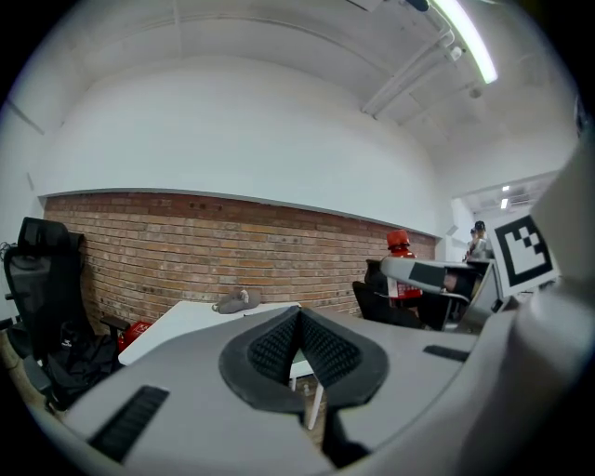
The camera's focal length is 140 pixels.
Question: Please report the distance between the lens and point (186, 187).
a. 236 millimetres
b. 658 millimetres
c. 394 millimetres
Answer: b. 658 millimetres

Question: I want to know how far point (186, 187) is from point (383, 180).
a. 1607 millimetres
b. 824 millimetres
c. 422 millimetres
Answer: a. 1607 millimetres

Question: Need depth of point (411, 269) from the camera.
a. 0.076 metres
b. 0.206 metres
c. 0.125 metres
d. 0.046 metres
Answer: c. 0.125 metres

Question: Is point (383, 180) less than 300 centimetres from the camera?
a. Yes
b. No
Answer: a. Yes

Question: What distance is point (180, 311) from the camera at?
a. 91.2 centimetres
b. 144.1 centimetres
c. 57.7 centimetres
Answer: c. 57.7 centimetres

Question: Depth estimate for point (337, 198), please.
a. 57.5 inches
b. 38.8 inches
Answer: b. 38.8 inches

